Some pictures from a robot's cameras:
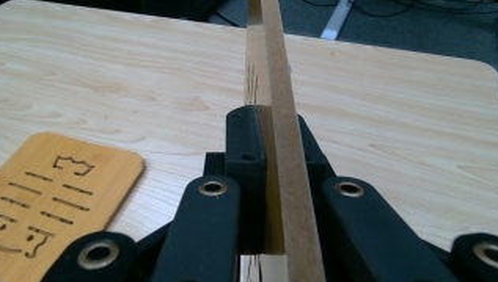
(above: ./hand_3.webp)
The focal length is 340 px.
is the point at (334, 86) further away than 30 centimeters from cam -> Yes.
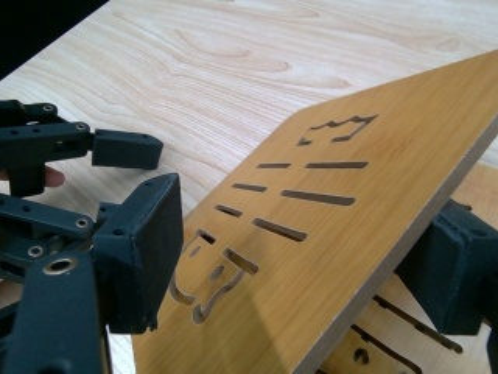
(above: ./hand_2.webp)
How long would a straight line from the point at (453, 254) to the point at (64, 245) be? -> 14.9 centimeters.
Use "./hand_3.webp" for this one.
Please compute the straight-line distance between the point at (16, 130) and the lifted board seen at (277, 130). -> 40.2 centimeters.
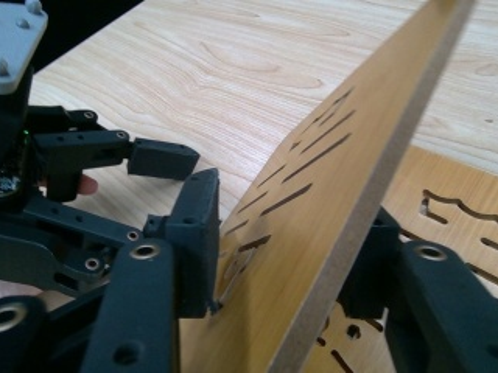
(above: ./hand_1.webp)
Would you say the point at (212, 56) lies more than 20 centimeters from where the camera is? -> Yes.
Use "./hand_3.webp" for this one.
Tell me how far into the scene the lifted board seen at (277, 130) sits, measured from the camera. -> 7.6 centimeters.
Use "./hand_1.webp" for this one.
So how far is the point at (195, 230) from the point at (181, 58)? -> 27.8 centimeters.
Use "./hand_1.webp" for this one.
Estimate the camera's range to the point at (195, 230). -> 7.6 centimeters.
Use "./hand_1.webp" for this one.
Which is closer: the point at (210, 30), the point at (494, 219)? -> The point at (494, 219).
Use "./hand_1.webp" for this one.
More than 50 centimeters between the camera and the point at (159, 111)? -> No.
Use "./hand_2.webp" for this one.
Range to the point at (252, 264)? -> 9.4 centimeters.
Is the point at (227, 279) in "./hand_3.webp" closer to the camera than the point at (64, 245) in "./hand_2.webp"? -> Yes.
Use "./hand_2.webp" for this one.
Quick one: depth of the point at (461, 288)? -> 6.7 centimeters.
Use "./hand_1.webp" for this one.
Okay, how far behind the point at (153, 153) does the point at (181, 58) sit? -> 11.8 centimeters.
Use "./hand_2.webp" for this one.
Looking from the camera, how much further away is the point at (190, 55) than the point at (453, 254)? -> 22.6 centimeters.
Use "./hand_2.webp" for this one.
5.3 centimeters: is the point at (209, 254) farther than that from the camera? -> Yes.
